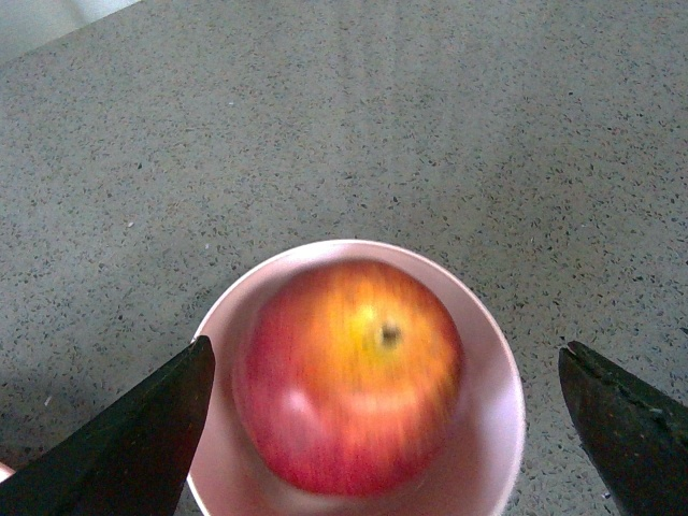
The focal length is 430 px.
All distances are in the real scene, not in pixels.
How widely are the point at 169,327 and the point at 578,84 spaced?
0.295 meters

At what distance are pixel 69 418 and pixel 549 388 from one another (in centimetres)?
21.9

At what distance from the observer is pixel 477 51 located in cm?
30.5

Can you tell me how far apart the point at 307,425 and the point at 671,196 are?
9.47 inches

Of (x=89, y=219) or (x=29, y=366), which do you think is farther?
(x=89, y=219)

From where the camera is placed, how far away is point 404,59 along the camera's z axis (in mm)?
305

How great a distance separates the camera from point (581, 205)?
0.776 feet

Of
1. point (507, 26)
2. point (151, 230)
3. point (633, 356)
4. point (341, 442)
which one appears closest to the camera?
point (341, 442)

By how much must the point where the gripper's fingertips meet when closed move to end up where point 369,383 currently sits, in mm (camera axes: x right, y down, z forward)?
(-2, 11, 14)

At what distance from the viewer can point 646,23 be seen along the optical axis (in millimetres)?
308

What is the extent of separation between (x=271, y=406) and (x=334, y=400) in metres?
0.019

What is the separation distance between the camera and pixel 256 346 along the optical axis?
0.423 ft

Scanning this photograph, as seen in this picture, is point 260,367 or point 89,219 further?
point 89,219

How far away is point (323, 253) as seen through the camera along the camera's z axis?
0.163m

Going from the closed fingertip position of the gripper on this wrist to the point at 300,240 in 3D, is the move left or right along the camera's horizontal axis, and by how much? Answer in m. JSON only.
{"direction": "left", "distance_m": 0.032}

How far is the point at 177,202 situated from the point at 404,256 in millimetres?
157

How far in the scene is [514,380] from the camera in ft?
0.449

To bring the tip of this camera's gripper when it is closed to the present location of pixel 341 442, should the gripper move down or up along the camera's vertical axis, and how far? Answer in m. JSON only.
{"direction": "down", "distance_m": 0.026}

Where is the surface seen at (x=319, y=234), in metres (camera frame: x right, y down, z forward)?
(-0.013, -0.016, 0.237)

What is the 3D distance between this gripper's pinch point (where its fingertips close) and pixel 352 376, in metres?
0.018

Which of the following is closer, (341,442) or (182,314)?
(341,442)

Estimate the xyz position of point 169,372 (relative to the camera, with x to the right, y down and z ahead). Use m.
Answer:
(-0.035, 0.022, 0.086)

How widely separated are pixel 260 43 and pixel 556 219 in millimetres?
247

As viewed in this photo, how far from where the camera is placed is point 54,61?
13.05 inches

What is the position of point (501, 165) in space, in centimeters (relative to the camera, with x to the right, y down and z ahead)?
(9.4, -5.9, 25.4)

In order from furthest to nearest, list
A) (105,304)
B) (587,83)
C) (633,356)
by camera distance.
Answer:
(587,83) → (105,304) → (633,356)

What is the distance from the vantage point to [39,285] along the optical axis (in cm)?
23.3
